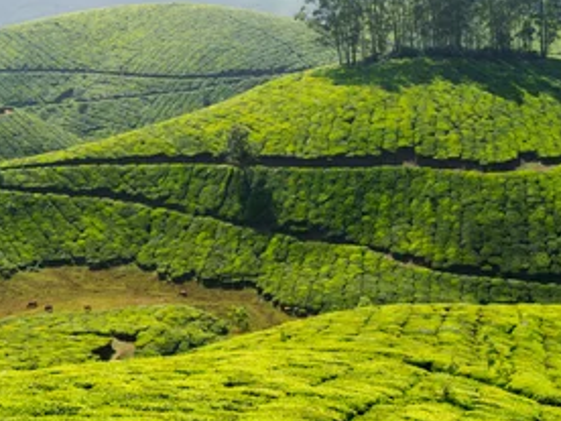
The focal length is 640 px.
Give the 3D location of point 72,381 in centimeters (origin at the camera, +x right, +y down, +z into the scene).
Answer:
(-1357, 1152, 4590)

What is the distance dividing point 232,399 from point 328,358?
60.3 feet

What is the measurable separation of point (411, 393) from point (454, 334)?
2378 centimetres

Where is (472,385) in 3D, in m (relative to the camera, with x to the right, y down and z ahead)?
(16.92, 15.44, 54.26)

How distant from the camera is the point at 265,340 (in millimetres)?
74676

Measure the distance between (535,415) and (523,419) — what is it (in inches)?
90.1

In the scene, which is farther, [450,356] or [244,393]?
[450,356]

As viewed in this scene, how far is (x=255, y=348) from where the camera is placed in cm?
6892

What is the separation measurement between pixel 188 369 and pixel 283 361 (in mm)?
8422

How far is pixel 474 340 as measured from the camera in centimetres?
6970

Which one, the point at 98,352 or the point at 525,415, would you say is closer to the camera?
the point at 525,415

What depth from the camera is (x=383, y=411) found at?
143 feet

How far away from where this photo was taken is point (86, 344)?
272 ft

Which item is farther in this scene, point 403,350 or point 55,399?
point 403,350

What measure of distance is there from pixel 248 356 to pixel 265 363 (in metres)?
4.42

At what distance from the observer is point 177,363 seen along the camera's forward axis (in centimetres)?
5799

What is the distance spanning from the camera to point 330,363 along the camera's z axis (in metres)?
57.1

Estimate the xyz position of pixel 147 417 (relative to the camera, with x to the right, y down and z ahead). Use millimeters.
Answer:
(-6917, 11290, 36480)

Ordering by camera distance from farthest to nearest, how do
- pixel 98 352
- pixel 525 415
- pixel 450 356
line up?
pixel 98 352 > pixel 450 356 > pixel 525 415

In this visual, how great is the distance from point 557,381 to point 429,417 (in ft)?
75.5

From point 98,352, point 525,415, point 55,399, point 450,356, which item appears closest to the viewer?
point 55,399

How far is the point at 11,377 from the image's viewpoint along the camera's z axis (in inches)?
1832
